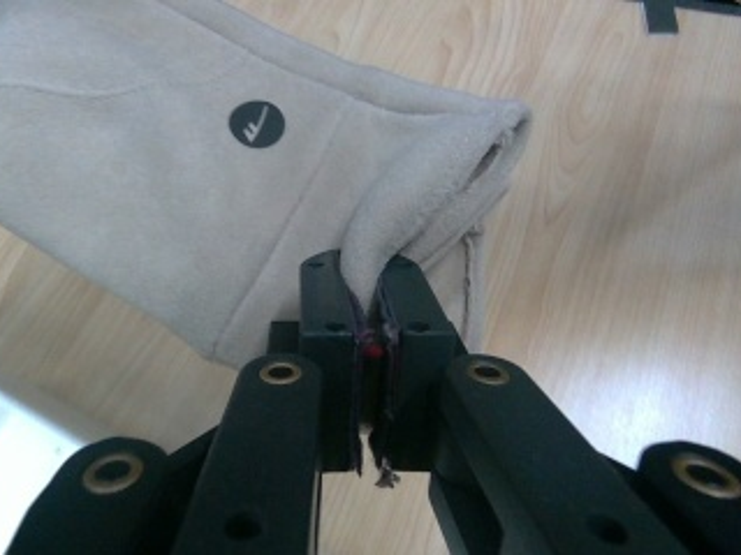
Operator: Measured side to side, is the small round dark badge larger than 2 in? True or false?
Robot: False
